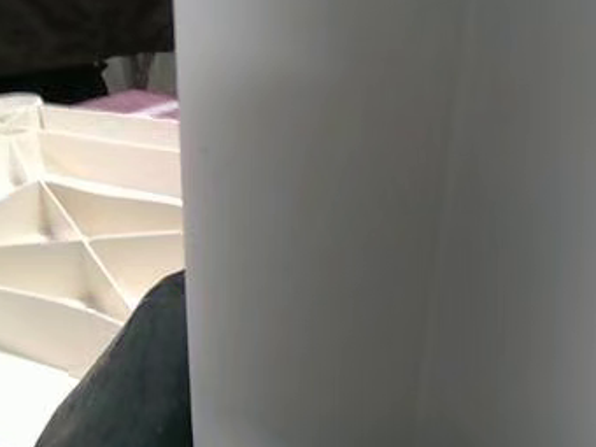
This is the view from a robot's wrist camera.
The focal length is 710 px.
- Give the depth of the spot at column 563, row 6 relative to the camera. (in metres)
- 0.055 metres.
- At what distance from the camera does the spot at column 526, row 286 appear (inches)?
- 2.4 inches.
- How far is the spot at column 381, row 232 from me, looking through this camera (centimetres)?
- 6.3 centimetres.
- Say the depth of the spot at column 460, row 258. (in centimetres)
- 6.2 centimetres.
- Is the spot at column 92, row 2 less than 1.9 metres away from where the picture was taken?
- Yes.
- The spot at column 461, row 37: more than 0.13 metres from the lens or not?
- No.
